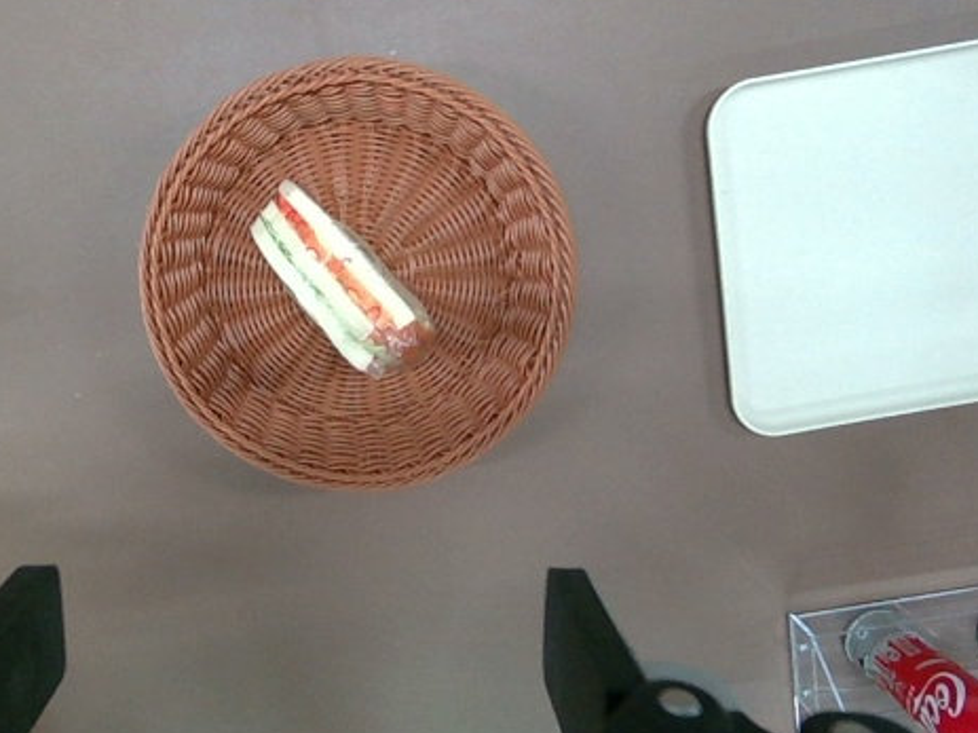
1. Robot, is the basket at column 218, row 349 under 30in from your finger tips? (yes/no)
Yes
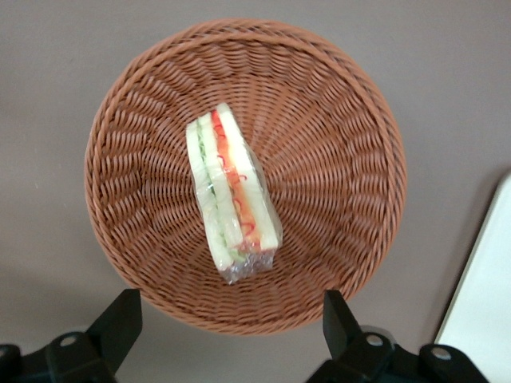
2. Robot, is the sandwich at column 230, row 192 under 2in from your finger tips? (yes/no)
No
